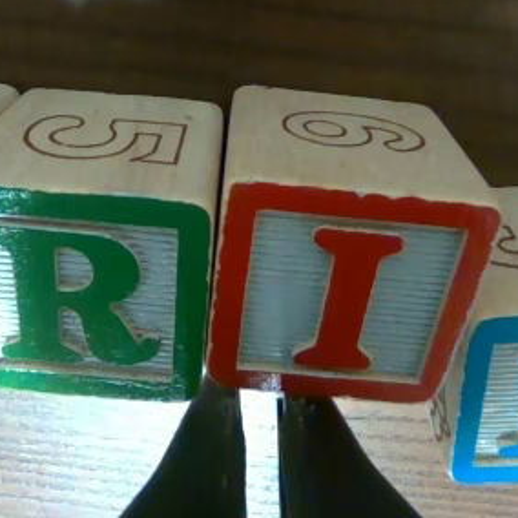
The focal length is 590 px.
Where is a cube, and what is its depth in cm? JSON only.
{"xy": [362, 217], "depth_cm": 6.2}
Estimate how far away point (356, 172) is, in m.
0.065
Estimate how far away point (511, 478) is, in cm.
8.0
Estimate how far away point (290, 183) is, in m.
0.061
